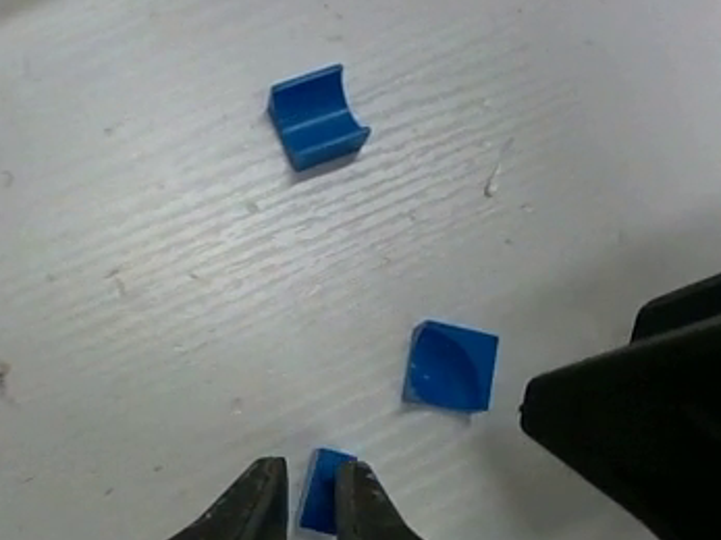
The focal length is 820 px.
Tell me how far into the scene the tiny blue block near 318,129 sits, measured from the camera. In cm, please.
Close to 16.9 cm.
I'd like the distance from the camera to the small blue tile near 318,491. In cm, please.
16.4 cm.
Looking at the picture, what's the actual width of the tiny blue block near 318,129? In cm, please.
About 1.6 cm.
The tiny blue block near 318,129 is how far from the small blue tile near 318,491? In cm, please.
About 7.5 cm apart.
